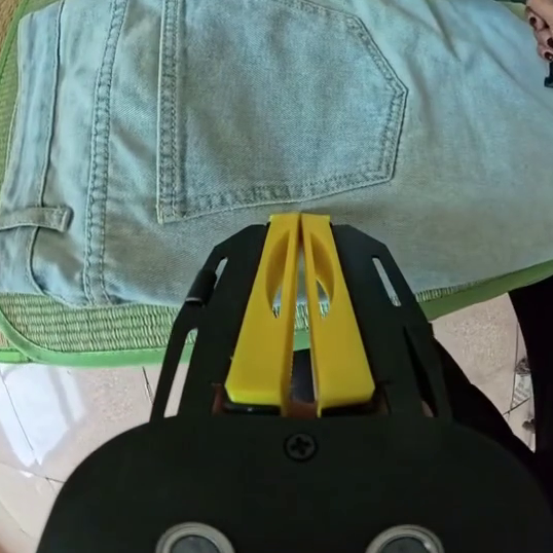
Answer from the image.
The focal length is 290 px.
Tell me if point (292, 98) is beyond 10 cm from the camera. yep
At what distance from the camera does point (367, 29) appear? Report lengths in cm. 19.1
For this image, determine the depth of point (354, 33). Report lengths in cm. 18.8
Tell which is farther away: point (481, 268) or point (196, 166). point (481, 268)
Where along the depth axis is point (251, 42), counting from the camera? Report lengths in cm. 17.5
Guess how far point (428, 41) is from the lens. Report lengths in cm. 19.3
